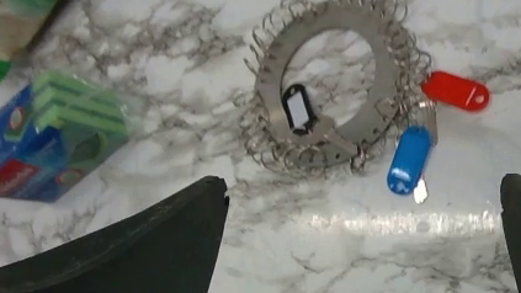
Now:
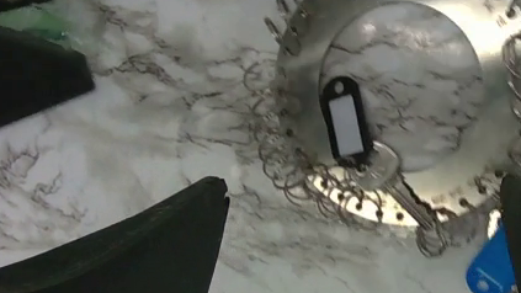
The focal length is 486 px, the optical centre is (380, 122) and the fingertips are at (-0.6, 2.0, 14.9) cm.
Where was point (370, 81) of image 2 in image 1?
[311, 81]
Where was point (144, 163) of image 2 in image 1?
[170, 188]
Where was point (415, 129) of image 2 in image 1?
[341, 100]
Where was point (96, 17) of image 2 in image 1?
[143, 104]
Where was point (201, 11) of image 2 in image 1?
[208, 78]
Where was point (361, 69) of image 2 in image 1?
[305, 76]
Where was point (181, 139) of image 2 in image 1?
[195, 162]
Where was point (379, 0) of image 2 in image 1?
[311, 34]
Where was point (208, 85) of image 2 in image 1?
[213, 120]
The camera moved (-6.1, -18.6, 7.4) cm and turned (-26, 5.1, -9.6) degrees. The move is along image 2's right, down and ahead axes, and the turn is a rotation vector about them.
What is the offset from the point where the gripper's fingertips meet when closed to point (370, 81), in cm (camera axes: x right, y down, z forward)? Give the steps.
In image 1: (311, 81)
Lens distortion: small
With the camera's turn undone = (311, 81) rotated by (26, -5.1, 9.6) degrees = (280, -189)
Parallax in y = -189 - 81 = -270 px
Pixels from centre = -189 - 122 = -311 px
Depth = (focal length · move down - pixels from centre · move ahead) / parallax = (486 · (-18.6) - (-311) · 7.4) / (-270) = (-9039.6 - (-2301.4)) / (-270) = -6738.2 / (-270) = 25.0 cm
Right of the camera = (x - centre x) · depth / focal length = (370 - 380) · 25.0 / 486 = -0.5 cm
Down from the camera = (y - centre y) · depth / focal length = (81 - 122) · 25.0 / 486 = -2.1 cm
From the fingertips = (right, down, depth) - fingertips = (-0.5, -2.1, 25.0) - (-0.6, 2.0, 14.9) = (0.1, -4.1, 10.1) cm
Between the fingers? no
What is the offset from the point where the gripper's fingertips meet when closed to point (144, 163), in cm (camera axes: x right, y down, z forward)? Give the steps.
In image 1: (170, 188)
Lens distortion: small
With the camera's turn undone = (170, 188) rotated by (26, -5.1, 9.6) degrees = (112, -85)
Parallax in y = -85 - 163 = -248 px
Pixels from centre = -85 - 122 = -207 px
Depth = (focal length · move down - pixels from centre · move ahead) / parallax = (486 · (-18.6) - (-207) · 7.4) / (-248) = (-9039.6 - (-1531.8)) / (-248) = -7507.8 / (-248) = 30.3 cm
Right of the camera = (x - centre x) · depth / focal length = (144 - 380) · 30.3 / 486 = -14.7 cm
Down from the camera = (y - centre y) · depth / focal length = (163 - 122) · 30.3 / 486 = 2.6 cm
From the fingertips = (right, down, depth) - fingertips = (-14.7, 2.6, 30.3) - (-0.6, 2.0, 14.9) = (-14.1, 0.6, 15.4) cm
Between the fingers? no
